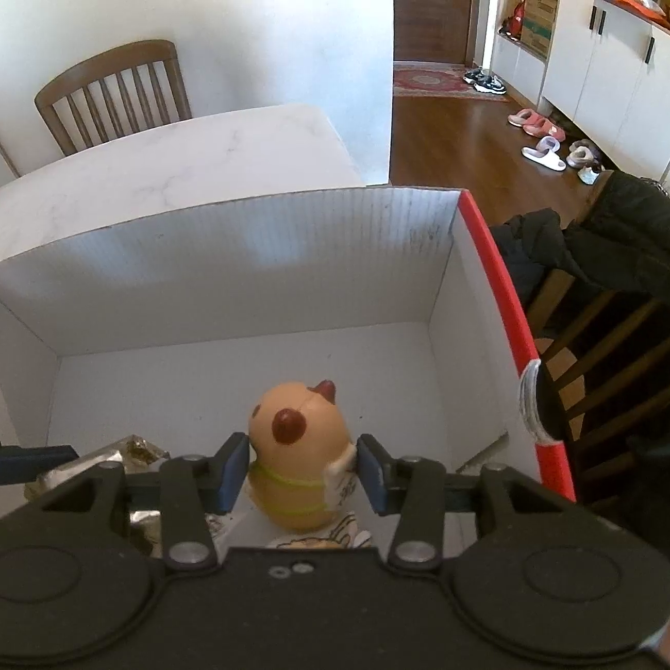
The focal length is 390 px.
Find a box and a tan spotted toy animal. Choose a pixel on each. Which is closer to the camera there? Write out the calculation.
Box: at (156, 327), depth ≈ 23.3 cm
Tan spotted toy animal: at (299, 436), depth ≈ 12.4 cm
Compare the depths: 12.4 < 23.3
Answer: tan spotted toy animal
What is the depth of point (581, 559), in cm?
4.5
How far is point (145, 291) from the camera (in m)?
0.20
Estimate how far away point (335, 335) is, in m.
0.24
